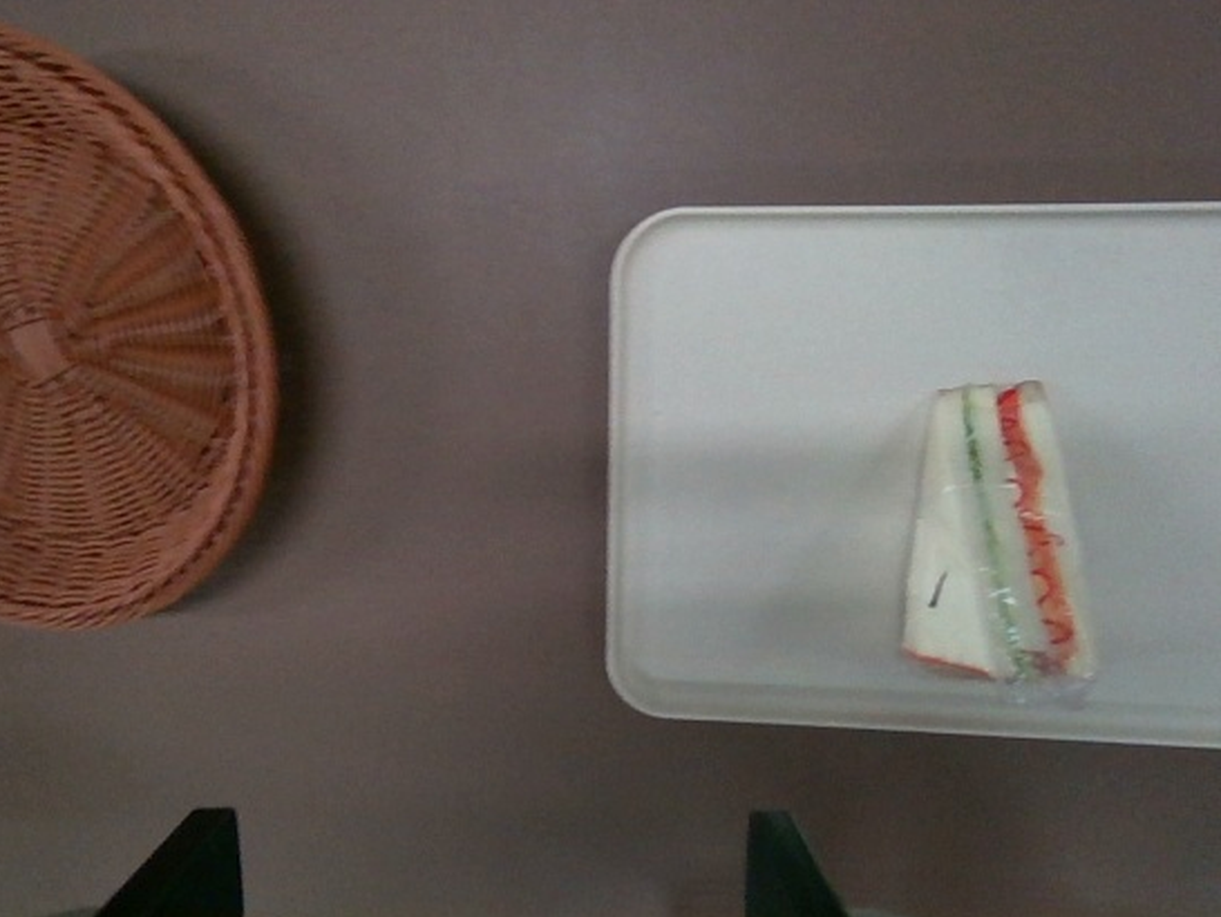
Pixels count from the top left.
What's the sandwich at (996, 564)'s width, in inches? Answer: About 2.9in
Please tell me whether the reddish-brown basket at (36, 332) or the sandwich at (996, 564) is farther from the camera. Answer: The reddish-brown basket
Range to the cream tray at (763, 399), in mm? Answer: About 432mm
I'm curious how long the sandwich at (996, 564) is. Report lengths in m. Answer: About 0.134m
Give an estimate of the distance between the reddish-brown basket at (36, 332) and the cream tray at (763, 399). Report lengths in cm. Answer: About 38.2cm
